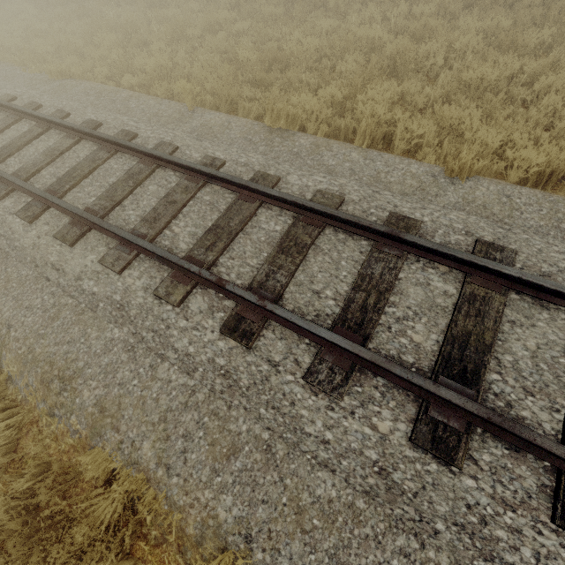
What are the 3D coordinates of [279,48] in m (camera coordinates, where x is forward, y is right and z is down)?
(8.07, -0.09, -6.70)

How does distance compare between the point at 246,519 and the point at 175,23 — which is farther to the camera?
the point at 175,23

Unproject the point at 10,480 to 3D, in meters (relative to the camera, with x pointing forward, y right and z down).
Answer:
(3.36, -3.24, 2.36)

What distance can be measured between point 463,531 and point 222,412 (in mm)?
2268

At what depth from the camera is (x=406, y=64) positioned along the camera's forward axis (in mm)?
6367

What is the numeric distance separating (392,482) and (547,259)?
3010 millimetres

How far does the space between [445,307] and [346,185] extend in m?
2.24

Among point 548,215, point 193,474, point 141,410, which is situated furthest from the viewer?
point 548,215

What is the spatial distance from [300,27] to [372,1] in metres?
2.93

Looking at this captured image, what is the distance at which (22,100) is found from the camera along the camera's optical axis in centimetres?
689

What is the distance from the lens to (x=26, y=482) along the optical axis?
3086mm

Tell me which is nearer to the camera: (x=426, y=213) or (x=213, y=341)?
(x=213, y=341)

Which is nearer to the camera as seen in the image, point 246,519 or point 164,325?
point 246,519

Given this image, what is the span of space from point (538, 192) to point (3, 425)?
757cm

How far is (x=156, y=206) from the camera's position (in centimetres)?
436

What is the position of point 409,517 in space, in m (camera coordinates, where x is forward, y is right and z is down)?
(2.37, 1.06, 1.97)

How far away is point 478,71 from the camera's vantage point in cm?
540

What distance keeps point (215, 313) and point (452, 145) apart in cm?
499

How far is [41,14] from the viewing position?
37.8 ft

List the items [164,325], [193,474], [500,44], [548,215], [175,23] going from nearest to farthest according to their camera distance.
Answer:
[193,474], [164,325], [548,215], [500,44], [175,23]

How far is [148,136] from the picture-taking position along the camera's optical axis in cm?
547

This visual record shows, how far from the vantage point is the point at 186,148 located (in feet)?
16.8

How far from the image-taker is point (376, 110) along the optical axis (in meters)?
5.12
